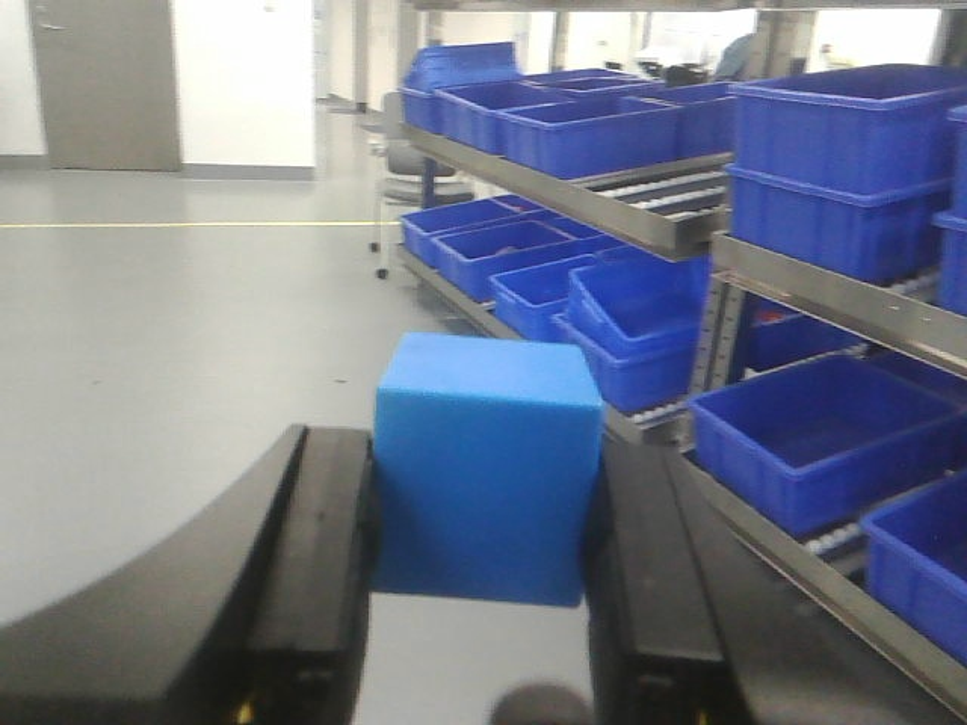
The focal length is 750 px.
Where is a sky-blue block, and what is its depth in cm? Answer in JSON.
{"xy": [484, 461], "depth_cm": 10.6}
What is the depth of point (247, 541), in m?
0.082
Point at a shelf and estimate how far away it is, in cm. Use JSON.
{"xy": [635, 212], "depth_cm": 177.4}
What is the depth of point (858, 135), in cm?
113.8
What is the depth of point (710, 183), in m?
2.027
